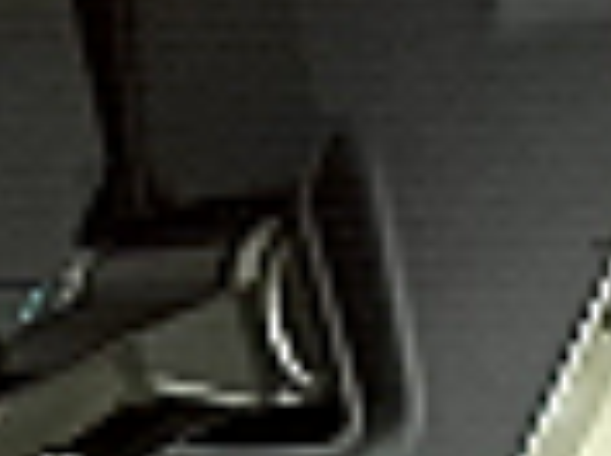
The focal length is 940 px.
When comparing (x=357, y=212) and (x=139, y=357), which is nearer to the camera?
(x=139, y=357)

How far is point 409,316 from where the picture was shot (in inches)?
24.28

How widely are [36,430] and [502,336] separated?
286mm

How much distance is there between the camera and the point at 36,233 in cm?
80.5

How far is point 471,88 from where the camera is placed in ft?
1.88

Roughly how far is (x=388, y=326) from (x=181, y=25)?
285 mm

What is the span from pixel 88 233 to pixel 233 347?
221 mm

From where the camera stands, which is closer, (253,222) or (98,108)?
(253,222)

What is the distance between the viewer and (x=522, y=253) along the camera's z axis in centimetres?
57.0

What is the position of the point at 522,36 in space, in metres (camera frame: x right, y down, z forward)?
(0.129, -0.113, 0.552)

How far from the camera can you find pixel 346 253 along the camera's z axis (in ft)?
2.04

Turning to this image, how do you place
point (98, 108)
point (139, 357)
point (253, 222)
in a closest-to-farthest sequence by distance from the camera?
point (139, 357) → point (253, 222) → point (98, 108)

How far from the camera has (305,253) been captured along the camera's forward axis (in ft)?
1.99

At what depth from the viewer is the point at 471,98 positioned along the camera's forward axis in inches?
22.60

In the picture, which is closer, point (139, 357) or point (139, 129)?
point (139, 357)

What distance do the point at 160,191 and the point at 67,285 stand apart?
0.330 ft

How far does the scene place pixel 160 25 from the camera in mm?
752

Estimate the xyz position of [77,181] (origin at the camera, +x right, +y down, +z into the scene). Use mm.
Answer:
(-174, -35, 769)

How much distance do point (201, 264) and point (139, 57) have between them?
23.5 centimetres

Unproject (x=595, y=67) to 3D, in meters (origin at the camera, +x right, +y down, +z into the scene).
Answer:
(0.167, -0.093, 0.532)

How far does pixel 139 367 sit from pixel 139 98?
30.8 cm

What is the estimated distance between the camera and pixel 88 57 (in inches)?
29.44

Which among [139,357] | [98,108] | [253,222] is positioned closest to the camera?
[139,357]
